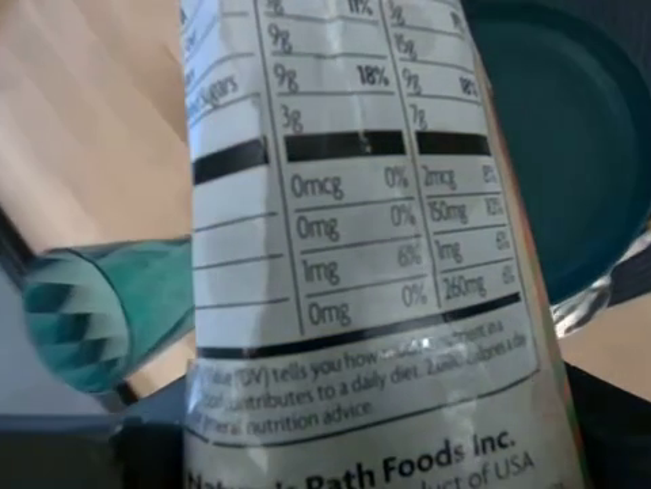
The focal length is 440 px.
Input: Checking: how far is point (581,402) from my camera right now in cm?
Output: It's 6.2 cm away.
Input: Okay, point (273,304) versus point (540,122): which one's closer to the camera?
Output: Point (273,304) is nearer the lens.
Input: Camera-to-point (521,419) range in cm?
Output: Looks like 6.2 cm.
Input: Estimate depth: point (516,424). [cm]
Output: Roughly 6.1 cm from the viewpoint.
